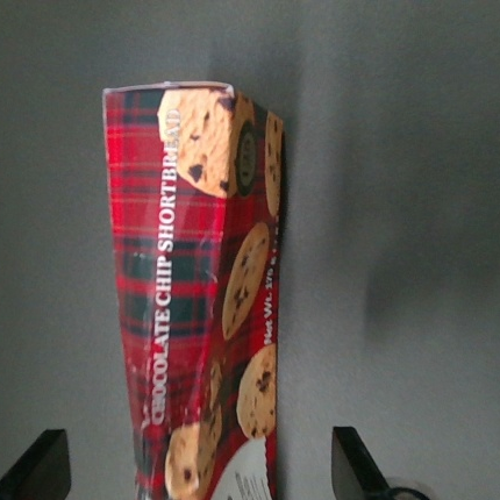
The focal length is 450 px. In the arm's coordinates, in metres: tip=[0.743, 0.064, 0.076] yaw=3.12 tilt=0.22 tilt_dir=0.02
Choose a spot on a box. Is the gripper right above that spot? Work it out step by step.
Box: pixel (204, 349)
Spot straight below the gripper: (196, 429)
Gap right in the image ≈ 0.008 m
Gap up in the image ≈ 0.035 m
Image right, in the arm's axes = (cos(yaw), sin(yaw)) = (cos(3.12), sin(3.12)) = (-1.000, 0.022)
Image up, in the arm's axes = (-sin(yaw), cos(yaw)) = (-0.022, -1.000)
Move = gap right * image right + gap up * image up = 0.008 * (-1.000, 0.022) + 0.035 * (-0.022, -1.000) = (-0.009, -0.035) m
Target = tip + move = (0.743, 0.064) + (-0.009, -0.035) = (0.734, 0.029) m
Distance to move = sqrt((-0.009)^2 + (-0.035)^2) = 0.036 m
Lined up (within 0.02 m)? 0.036 >= 0.02, so no
